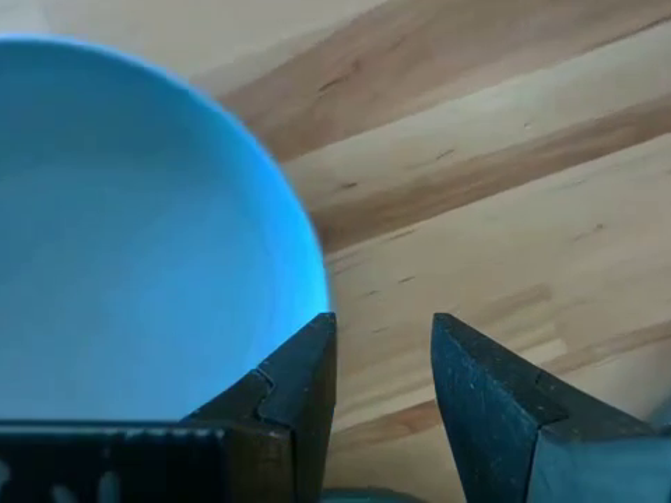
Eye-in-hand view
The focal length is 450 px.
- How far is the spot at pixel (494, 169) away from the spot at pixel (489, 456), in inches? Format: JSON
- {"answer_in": 5.6}
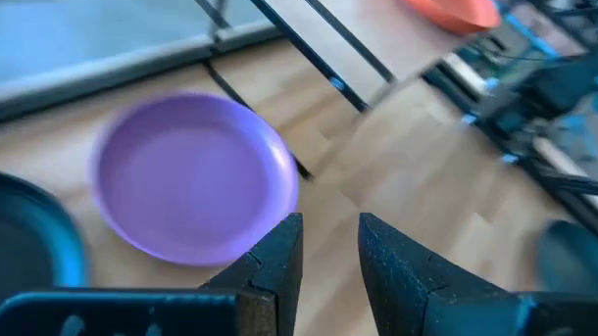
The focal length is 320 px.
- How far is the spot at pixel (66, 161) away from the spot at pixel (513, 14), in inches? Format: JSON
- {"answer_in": 68.4}
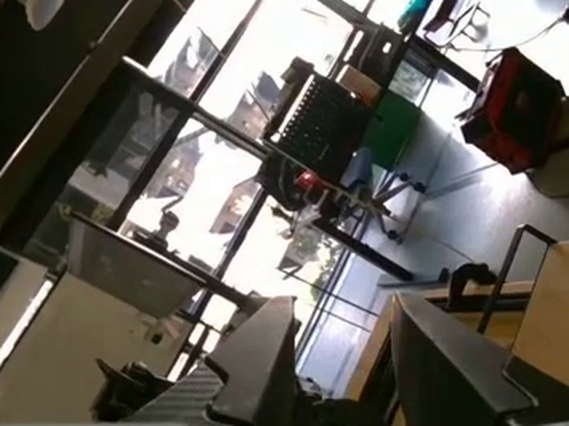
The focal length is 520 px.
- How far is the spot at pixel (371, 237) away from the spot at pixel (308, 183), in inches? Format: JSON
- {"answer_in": 46.4}
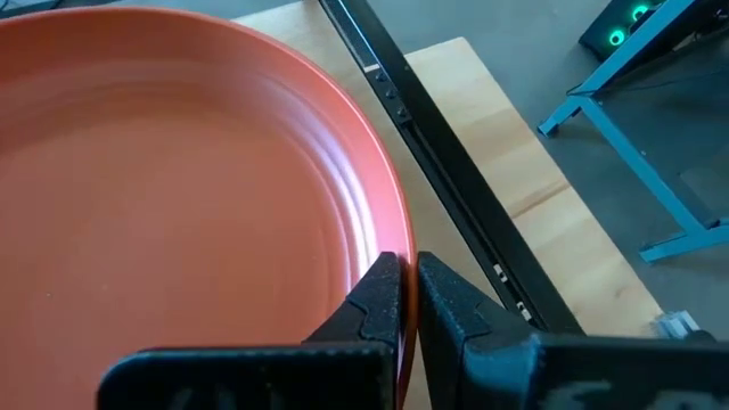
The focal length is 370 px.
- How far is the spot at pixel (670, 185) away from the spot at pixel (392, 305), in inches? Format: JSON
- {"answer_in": 51.5}
